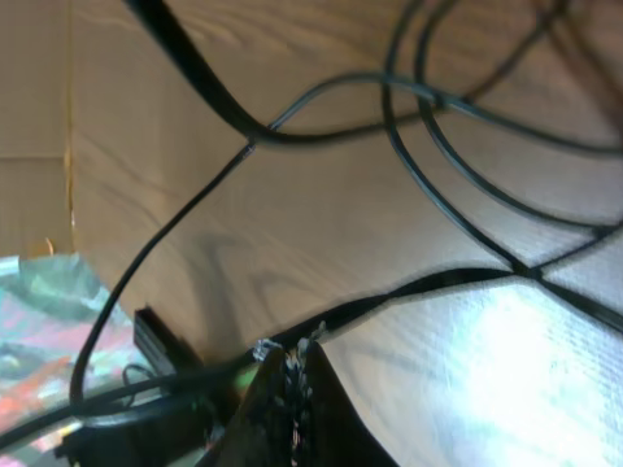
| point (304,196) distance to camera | 14 in. |
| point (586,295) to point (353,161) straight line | 6 in. |
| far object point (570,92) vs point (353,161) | Point (353,161). |
